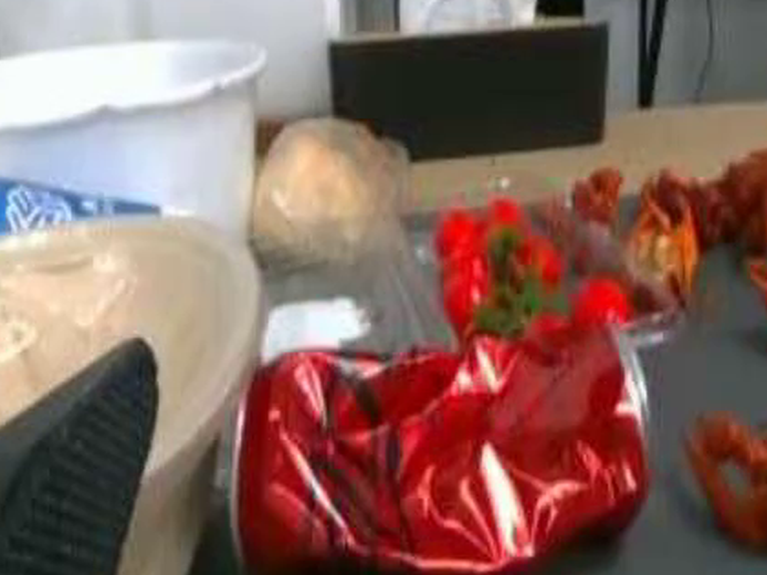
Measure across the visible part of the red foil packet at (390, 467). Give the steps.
Actual span ≈ 12.6 cm
Edges: (230, 481), (643, 445)
Span in pixels = √((643 - 230)² + (481 - 445)²) = 415 px
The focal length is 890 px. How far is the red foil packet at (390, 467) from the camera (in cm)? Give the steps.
Distance from the camera = focal length · actual span / span in pixels = 890 · 12.6 / 415 = 27.0 cm
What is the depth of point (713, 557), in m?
0.29
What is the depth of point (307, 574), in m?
0.27
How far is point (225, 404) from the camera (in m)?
0.23
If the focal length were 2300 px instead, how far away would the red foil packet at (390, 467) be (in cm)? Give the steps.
Distance from the camera = focal length · actual span / span in pixels = 2300 · 12.6 / 415 = 69.8 cm
